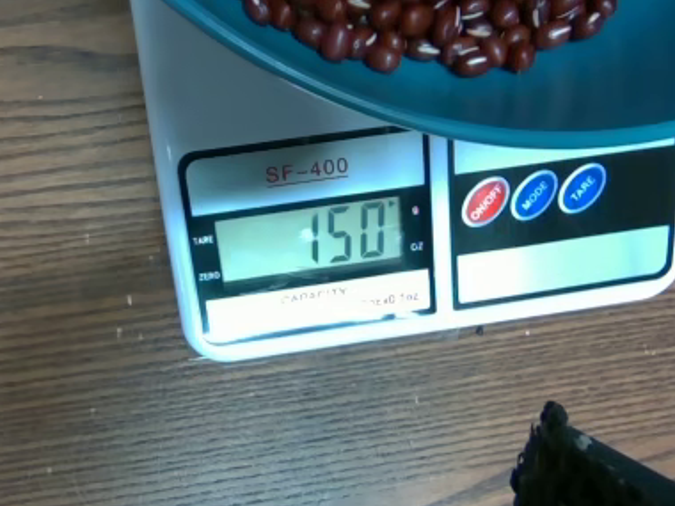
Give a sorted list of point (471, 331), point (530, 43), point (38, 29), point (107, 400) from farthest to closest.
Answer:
point (471, 331), point (107, 400), point (38, 29), point (530, 43)

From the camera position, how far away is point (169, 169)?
0.493 feet

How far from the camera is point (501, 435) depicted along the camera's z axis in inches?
8.05

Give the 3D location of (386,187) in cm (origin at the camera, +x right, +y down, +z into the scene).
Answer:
(1.3, -1.8, 16.3)

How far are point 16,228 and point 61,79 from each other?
0.046 m

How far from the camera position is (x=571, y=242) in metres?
0.179

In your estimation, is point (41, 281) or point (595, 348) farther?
point (595, 348)

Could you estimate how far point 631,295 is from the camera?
18.8 cm

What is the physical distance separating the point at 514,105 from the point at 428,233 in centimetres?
6.6

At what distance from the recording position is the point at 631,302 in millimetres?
206

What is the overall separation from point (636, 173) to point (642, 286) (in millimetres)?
36

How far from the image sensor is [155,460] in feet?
0.595

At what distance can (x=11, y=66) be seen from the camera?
155 mm

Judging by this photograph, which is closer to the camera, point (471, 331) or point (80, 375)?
point (80, 375)

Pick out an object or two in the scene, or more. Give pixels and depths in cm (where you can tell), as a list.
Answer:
- scale (562, 254): 18.0 cm
- bowl (437, 94)

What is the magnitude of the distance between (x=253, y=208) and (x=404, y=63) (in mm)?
55

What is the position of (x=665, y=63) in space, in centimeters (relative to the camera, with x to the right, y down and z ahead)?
(5.9, -3.5, 11.2)

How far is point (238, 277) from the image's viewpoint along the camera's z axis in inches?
6.34
